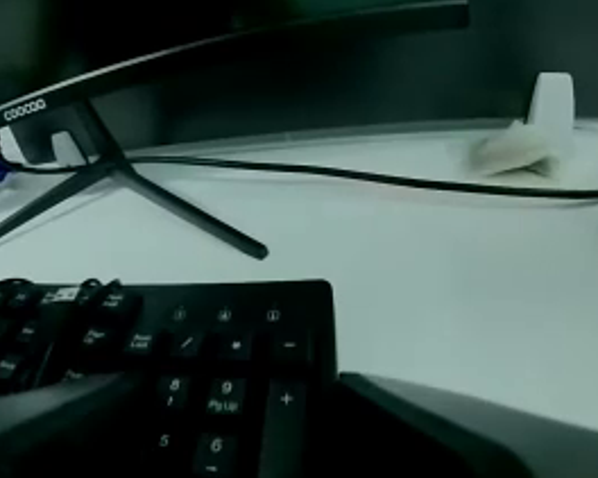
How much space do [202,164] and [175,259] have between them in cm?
11.9

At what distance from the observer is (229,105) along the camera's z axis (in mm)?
318

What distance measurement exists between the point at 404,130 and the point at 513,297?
0.201 metres

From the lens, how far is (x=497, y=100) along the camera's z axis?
0.281m

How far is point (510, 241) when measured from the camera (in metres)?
0.186

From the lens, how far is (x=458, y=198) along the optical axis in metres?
0.222

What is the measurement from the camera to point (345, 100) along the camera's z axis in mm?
301

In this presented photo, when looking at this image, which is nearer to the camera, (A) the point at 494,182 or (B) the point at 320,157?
(A) the point at 494,182

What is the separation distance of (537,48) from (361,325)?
0.277 m

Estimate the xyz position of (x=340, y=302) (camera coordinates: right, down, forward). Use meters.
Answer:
(0.021, 0.031, 0.172)

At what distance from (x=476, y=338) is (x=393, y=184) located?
5.05 inches

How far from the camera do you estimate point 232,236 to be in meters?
0.212

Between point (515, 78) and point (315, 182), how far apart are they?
202 mm

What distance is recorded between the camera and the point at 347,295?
175 millimetres

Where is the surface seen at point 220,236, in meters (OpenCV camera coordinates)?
(-0.051, -0.001, 0.219)

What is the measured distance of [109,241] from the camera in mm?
237

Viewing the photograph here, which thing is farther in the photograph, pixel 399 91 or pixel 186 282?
pixel 399 91

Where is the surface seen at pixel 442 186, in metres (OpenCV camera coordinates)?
(0.098, -0.034, 0.229)

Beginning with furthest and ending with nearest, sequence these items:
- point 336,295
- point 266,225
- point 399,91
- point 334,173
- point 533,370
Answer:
point 399,91
point 334,173
point 266,225
point 336,295
point 533,370

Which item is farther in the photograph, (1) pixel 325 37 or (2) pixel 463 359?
(1) pixel 325 37

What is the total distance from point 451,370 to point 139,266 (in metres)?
0.187

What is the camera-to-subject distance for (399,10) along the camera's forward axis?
0.567ft

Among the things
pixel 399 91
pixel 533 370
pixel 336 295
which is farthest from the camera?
pixel 399 91
